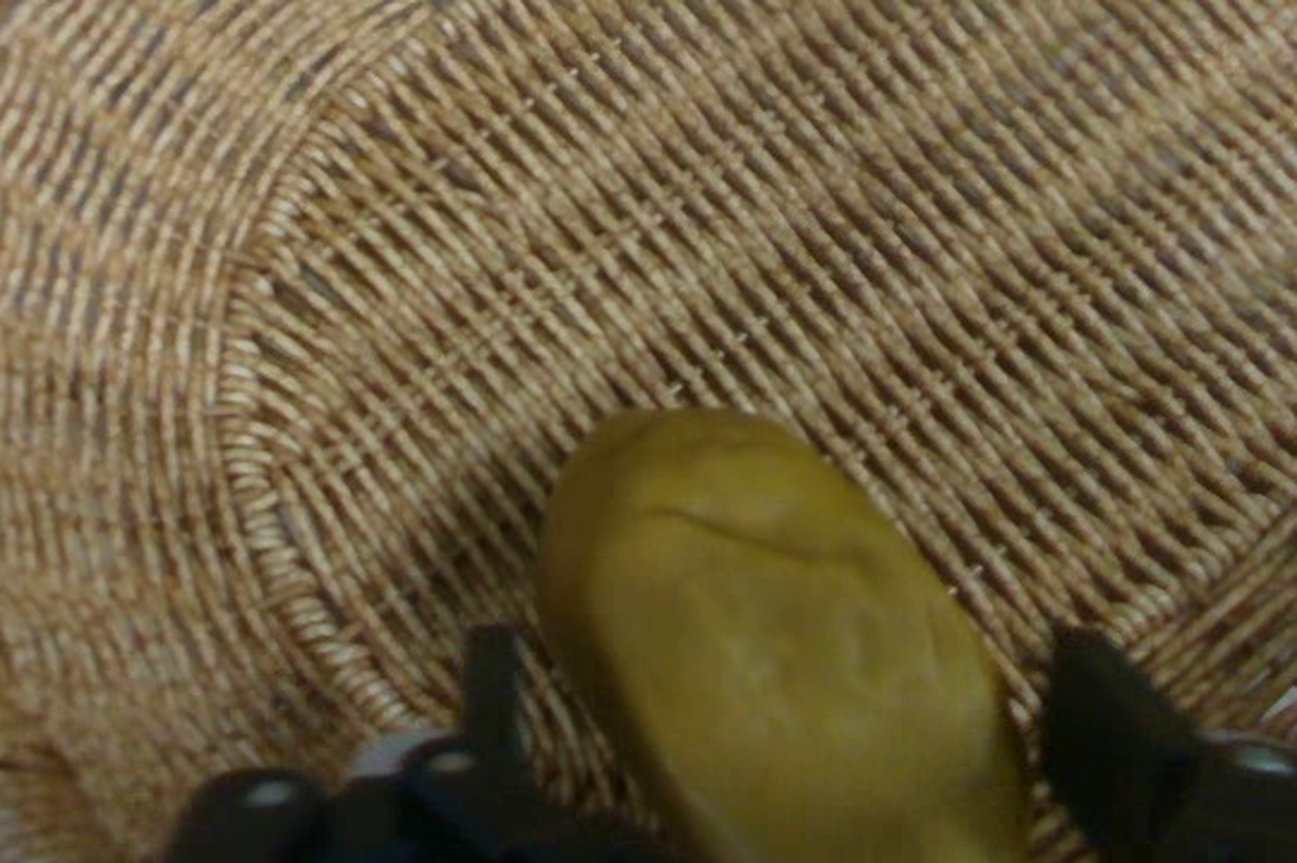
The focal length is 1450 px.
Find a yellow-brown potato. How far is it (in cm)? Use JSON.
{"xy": [777, 665], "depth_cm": 18.7}
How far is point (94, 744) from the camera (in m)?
0.21
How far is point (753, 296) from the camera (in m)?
0.26
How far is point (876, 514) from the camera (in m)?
0.20
